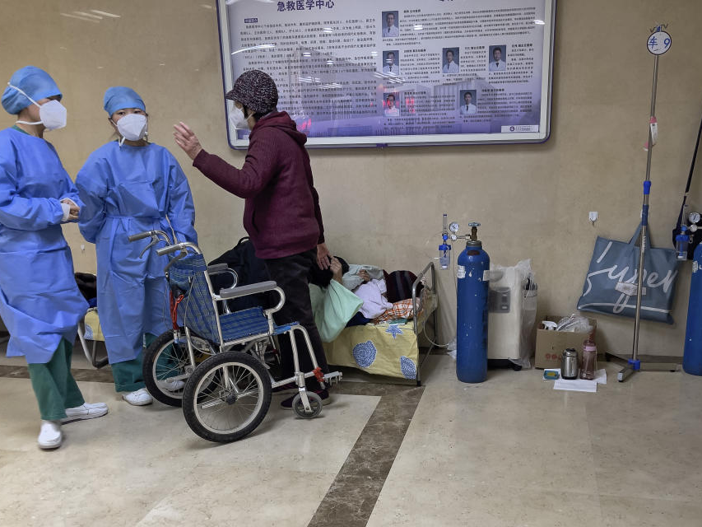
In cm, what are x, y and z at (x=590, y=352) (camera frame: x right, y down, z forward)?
(123, 46, 322)

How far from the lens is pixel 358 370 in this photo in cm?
351

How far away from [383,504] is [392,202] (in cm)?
198

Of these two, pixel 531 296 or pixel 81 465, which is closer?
pixel 81 465

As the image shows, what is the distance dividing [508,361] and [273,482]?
1658mm

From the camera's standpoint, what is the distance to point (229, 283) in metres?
3.30

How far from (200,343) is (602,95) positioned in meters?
2.48

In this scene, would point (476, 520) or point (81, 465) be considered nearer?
point (476, 520)

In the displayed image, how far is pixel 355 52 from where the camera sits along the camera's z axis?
3.55m

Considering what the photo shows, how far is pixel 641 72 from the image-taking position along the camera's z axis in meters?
3.33

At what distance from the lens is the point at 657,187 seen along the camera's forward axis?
344cm

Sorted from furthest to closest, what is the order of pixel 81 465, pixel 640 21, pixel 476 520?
1. pixel 640 21
2. pixel 81 465
3. pixel 476 520

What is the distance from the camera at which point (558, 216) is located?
356 cm

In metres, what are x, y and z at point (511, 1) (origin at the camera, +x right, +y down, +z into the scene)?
(0.86, -1.40, 3.34)

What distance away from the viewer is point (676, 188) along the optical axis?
3415 millimetres

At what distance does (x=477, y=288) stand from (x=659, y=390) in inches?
40.3

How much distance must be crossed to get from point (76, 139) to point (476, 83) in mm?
2543

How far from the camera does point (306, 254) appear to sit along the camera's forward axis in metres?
2.96

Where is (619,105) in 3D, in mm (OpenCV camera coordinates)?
(1451, -852, 3386)

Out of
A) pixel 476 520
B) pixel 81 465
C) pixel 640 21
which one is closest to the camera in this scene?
pixel 476 520

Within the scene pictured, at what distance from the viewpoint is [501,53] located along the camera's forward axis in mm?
3401

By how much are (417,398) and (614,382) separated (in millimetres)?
1041

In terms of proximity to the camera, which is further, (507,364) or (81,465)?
(507,364)
